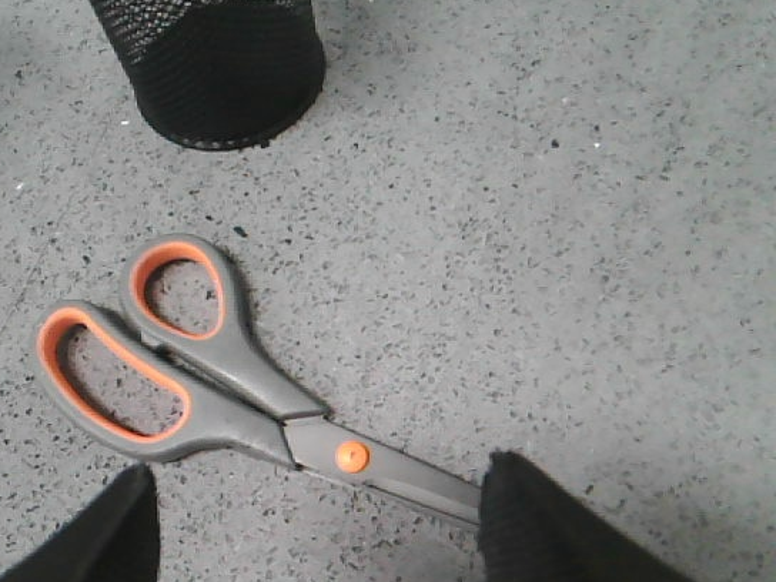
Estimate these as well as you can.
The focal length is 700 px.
With respect to the fingers, the scissors is located on the left.
The gripper's remaining advance to be level with the scissors is 105mm.
